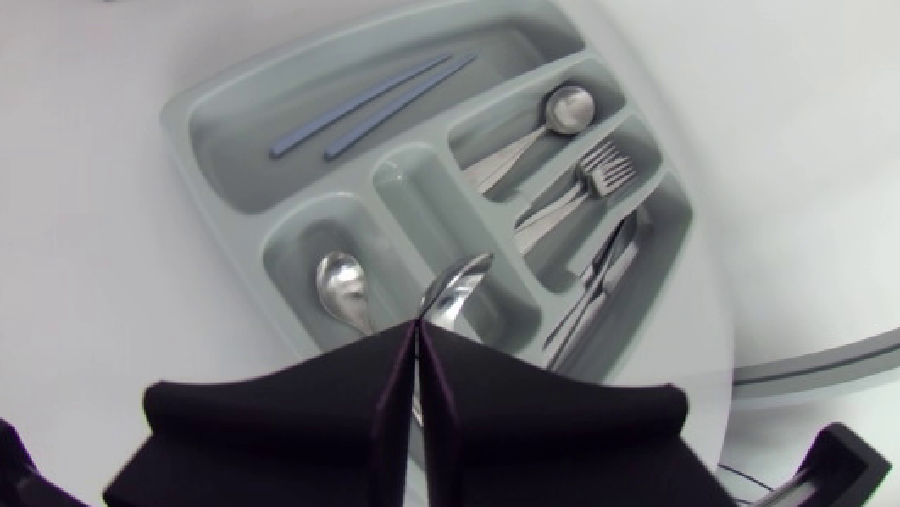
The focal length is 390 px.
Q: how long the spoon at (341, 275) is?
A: 4 cm
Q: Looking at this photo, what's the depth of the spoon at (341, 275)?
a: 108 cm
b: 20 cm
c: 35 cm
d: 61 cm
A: b
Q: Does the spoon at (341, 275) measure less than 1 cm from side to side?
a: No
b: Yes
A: a
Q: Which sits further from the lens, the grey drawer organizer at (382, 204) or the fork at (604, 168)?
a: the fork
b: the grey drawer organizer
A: a
